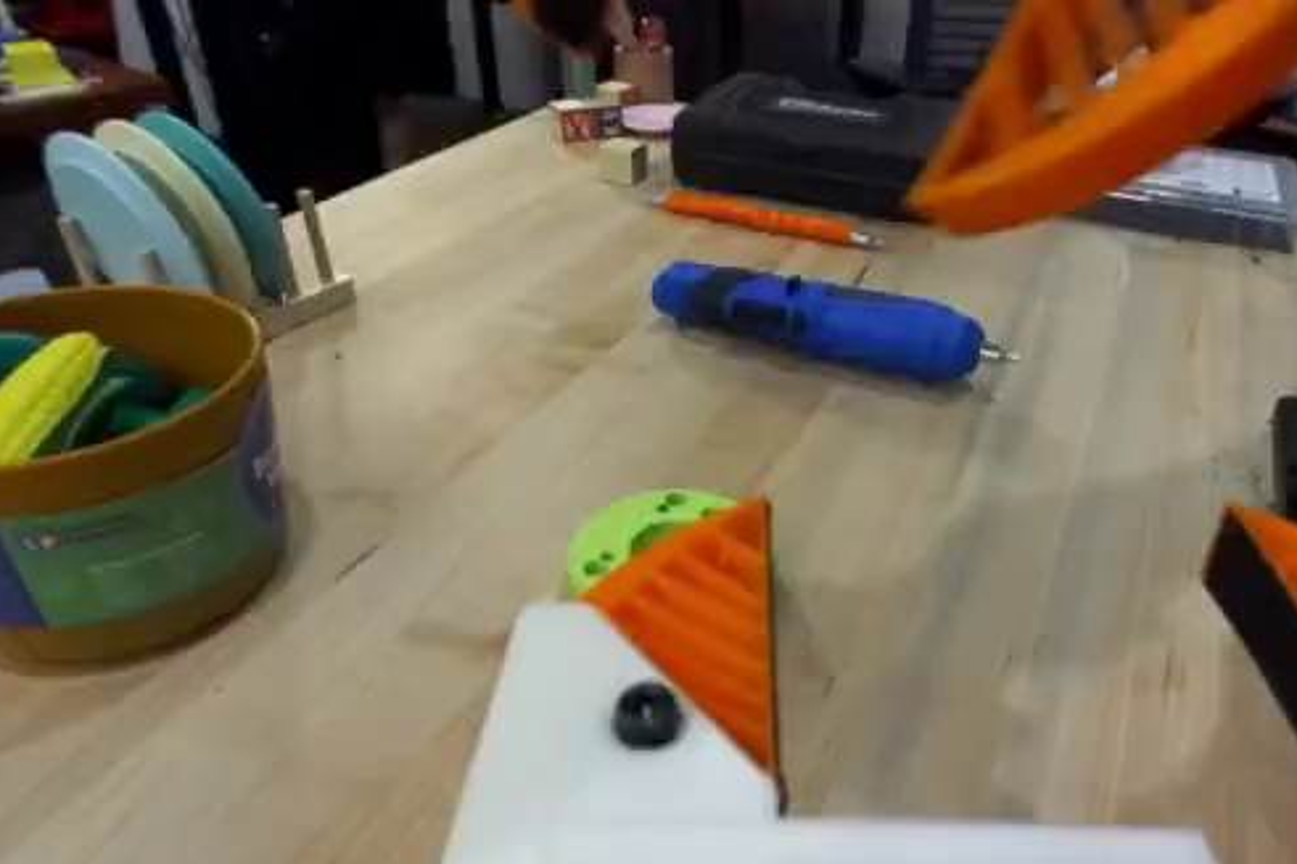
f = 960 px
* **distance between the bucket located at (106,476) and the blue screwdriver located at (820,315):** 0.362 m
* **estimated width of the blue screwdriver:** 0.046 m
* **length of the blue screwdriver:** 0.229 m
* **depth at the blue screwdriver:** 0.562 m
